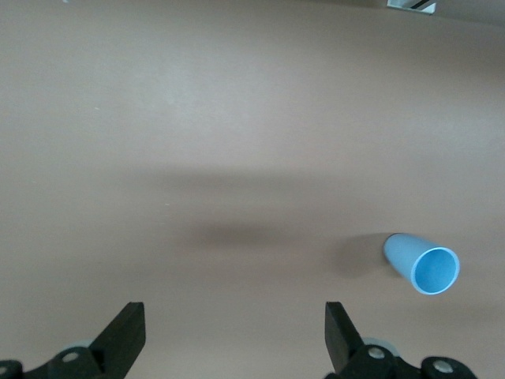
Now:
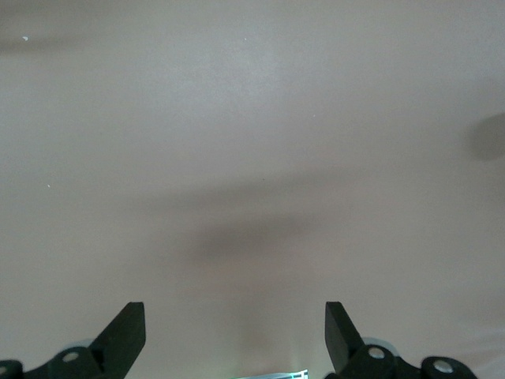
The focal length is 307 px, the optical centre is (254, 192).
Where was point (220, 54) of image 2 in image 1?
[63, 126]
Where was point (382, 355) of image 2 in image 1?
on the gripper
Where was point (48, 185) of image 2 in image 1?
out of view
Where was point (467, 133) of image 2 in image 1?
[327, 250]
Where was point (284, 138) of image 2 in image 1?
[129, 226]
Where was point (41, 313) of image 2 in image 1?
out of view
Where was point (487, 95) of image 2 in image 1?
[349, 217]
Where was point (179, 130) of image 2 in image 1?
[3, 198]
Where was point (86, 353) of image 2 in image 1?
on the gripper
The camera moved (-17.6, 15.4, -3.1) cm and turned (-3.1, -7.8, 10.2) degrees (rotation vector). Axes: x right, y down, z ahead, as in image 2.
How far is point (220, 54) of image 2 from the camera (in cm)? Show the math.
In image 1: (63, 126)
Lens distortion: small
Without the rotation = (63, 126) rotated by (3.1, 7.8, -10.2) degrees = (106, 143)
Disparity in x = 106 − 220 = -114 px
Pixels from centre = 106 − 254 = -148 px
Depth = (focal length × move right − pixels from centre × move ahead) / disparity = (307 × (-17.6) − (-148) × (-3.1)) / (-114) = (-5403.2 − 458.8) / (-114) = -5862 / (-114) = 51.4 cm
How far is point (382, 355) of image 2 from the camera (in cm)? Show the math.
In image 1: it moves with the camera, so can't triangulate
Depth by eye ≈ 10.0 cm
